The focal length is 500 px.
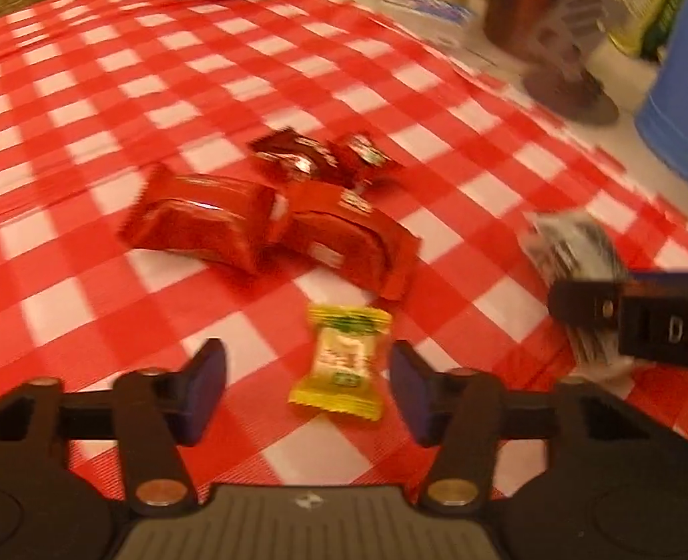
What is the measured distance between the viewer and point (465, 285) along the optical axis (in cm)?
22.4

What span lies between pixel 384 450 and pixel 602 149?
0.262m

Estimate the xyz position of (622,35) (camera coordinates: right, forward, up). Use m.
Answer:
(0.332, 0.460, 0.271)

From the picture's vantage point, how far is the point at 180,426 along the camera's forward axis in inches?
3.74

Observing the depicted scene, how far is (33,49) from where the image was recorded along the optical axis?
345 millimetres

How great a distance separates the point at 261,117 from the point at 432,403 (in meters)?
0.238

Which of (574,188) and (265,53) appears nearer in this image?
(574,188)

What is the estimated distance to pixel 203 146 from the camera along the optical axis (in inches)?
10.55

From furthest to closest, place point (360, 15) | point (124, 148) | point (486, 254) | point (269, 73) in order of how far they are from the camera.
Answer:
1. point (360, 15)
2. point (269, 73)
3. point (124, 148)
4. point (486, 254)

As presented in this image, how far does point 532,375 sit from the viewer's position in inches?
7.64

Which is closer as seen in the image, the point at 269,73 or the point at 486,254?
the point at 486,254

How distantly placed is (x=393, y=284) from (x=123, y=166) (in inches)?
6.36

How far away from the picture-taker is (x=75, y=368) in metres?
0.175

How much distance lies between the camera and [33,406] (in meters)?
0.079

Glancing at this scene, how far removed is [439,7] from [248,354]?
13.94 inches

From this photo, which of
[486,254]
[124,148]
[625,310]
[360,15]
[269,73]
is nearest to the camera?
[625,310]

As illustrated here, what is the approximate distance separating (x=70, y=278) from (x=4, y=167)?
0.369ft

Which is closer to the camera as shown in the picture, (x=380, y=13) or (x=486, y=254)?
(x=486, y=254)

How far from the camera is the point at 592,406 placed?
8.7 cm

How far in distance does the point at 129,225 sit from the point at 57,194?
2.77 inches

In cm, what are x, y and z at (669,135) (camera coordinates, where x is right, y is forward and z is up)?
(25.2, 30.9, 10.1)

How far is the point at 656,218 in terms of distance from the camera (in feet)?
0.875

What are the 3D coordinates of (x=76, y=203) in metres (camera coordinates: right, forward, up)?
(-0.139, 0.230, 0.038)
